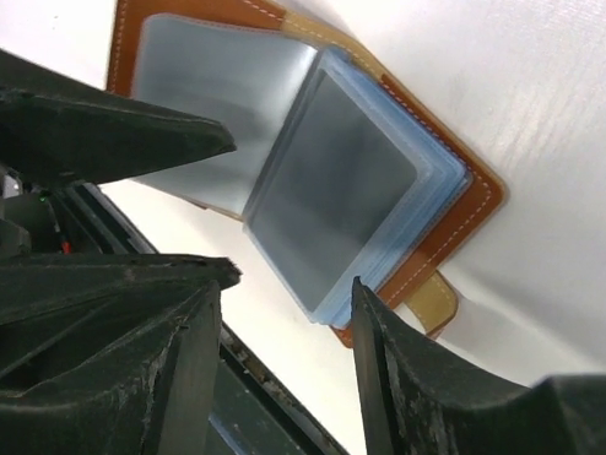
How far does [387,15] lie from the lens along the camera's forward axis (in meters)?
0.16

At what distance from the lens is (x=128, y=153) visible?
170mm

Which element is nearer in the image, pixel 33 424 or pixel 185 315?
pixel 33 424

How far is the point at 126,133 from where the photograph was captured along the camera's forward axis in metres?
0.16

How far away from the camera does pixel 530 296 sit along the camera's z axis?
0.491 feet

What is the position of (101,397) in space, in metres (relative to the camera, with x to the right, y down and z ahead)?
(-0.028, 0.024, 0.067)

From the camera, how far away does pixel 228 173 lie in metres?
0.21

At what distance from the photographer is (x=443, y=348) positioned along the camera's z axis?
9.4cm

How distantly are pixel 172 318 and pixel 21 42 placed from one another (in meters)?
0.41

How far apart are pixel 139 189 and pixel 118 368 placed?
0.858 feet

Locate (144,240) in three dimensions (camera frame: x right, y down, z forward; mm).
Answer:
(-115, 10, 350)

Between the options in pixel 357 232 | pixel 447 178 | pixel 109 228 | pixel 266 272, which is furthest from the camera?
pixel 109 228

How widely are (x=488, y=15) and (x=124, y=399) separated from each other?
13.4 centimetres

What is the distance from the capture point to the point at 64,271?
0.411ft

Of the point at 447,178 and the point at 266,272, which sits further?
the point at 266,272

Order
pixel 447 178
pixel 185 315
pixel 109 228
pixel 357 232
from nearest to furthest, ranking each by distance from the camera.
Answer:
pixel 185 315 < pixel 447 178 < pixel 357 232 < pixel 109 228

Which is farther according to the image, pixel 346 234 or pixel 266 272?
pixel 266 272

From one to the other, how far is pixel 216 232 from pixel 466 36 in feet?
0.56

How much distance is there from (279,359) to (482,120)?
172mm

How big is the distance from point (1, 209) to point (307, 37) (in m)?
0.13

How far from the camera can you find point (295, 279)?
20.4 cm

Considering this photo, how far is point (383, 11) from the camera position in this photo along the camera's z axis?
16.0 cm

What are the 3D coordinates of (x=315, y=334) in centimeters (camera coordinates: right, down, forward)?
(0.6, 5.2, 23.3)
